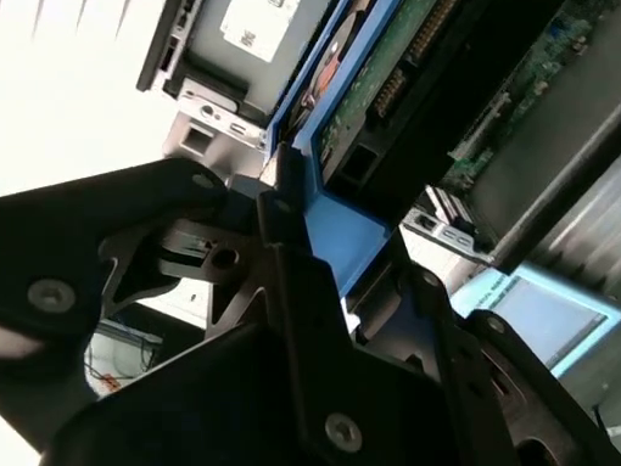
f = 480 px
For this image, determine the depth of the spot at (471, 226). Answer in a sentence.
The estimated depth of the spot at (471, 226) from the camera is 17.7 inches.
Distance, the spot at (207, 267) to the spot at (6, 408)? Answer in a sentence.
A straight line from the spot at (207, 267) to the spot at (6, 408) would be 2.1 inches long.
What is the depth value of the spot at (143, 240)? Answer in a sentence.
Looking through the camera, the spot at (143, 240) is about 4.0 inches away.
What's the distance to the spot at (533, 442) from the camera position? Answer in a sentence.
The spot at (533, 442) lies at roughly 4.1 inches from the camera.
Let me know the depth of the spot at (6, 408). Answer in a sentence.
The range from the camera to the spot at (6, 408) is 2.4 inches.
